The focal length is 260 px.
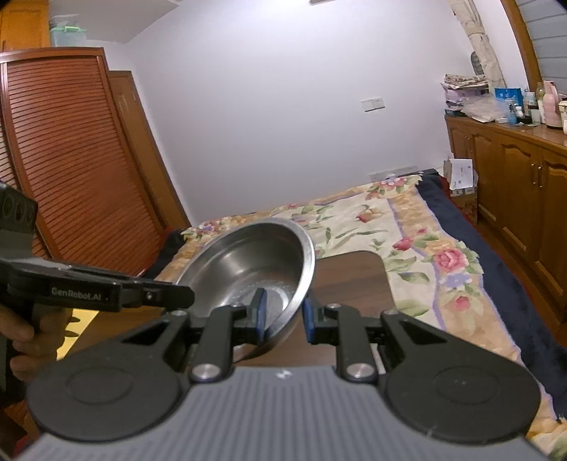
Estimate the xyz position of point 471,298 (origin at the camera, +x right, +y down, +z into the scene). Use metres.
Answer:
(0.477, 0.167, 0.536)

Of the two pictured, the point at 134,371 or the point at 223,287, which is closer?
the point at 134,371

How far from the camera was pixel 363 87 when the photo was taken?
5.764 ft

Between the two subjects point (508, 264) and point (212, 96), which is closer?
point (508, 264)

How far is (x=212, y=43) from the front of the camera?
68.80 inches

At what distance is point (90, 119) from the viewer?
1002 millimetres

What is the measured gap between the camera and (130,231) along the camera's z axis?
1230 mm

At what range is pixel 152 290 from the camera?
0.169 m

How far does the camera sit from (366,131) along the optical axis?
1908mm

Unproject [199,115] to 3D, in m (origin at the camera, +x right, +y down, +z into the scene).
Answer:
(-0.759, -1.036, 2.066)

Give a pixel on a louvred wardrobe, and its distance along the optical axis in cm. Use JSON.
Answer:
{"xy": [71, 160], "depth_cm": 88.6}

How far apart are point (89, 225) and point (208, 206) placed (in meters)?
1.508

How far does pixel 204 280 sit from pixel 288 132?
2.008m

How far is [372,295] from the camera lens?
32.8 centimetres

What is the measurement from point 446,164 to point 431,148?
21.9 cm

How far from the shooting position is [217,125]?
208.5 cm

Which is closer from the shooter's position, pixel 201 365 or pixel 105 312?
pixel 201 365

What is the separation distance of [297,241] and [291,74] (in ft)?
6.748
